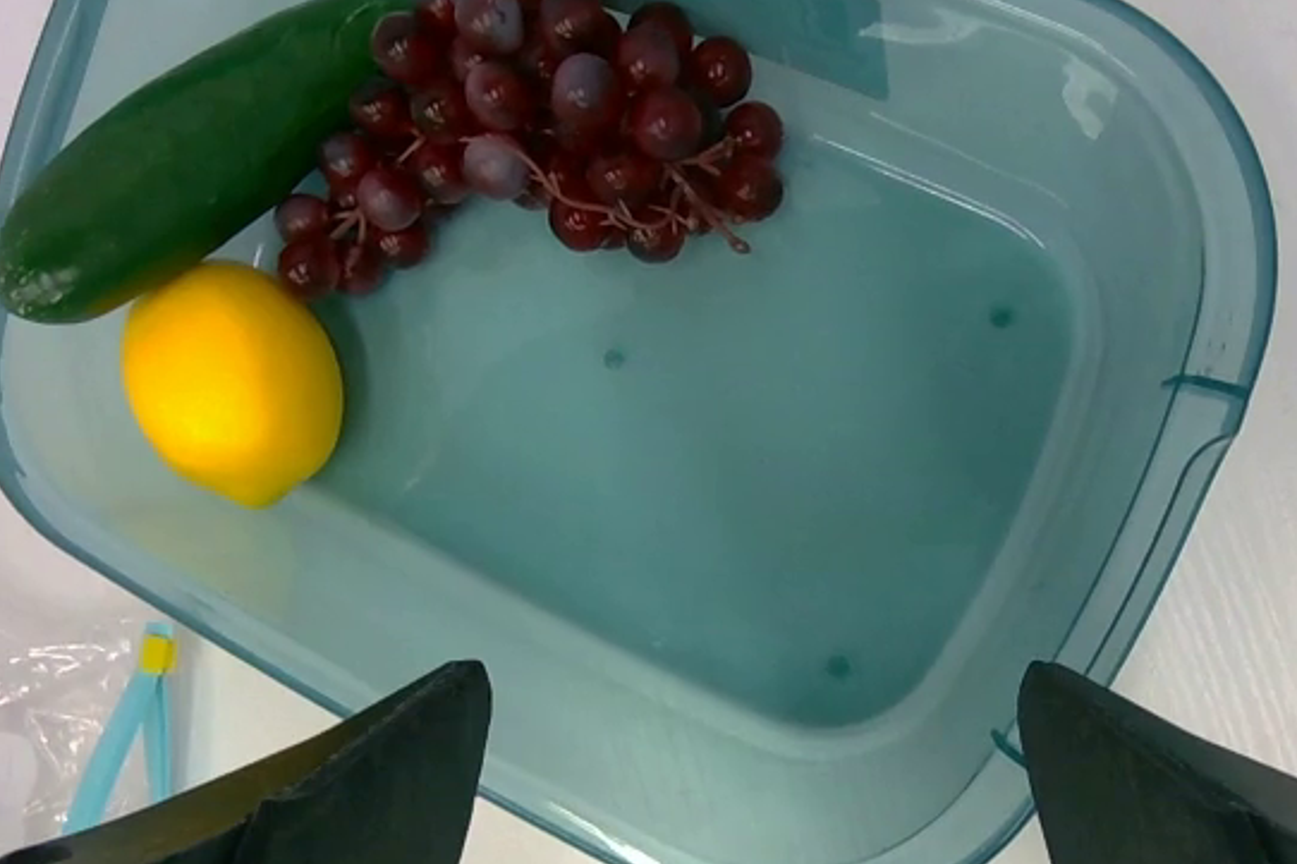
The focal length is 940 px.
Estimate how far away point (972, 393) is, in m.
0.310
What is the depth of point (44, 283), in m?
0.282
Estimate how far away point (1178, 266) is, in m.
0.230
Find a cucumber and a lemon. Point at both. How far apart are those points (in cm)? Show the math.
Cucumber: pixel (206, 147), depth ≈ 29.6 cm
Lemon: pixel (233, 374), depth ≈ 30.6 cm
Gap in the image plane ≈ 7.1 cm
Depth gap = 30.6 - 29.6 = 1.0 cm
Distance = √(gap in the image plane² + depth gap²) = √(7.1² + 1.0²) = 7.2 cm
